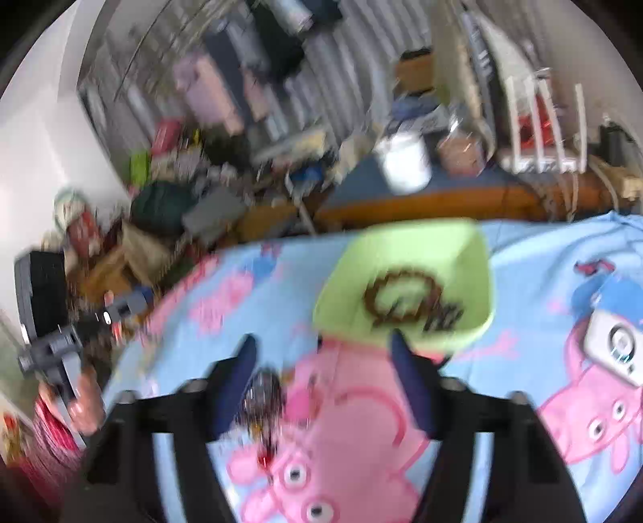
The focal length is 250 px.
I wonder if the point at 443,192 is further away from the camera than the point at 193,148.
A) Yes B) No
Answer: B) No
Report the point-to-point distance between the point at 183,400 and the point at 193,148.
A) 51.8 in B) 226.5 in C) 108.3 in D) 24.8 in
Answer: C) 108.3 in
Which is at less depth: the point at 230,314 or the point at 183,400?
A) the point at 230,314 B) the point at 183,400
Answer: B) the point at 183,400
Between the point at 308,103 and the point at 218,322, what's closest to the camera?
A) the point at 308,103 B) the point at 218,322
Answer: B) the point at 218,322
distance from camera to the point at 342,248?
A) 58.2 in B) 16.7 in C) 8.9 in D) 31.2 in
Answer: B) 16.7 in
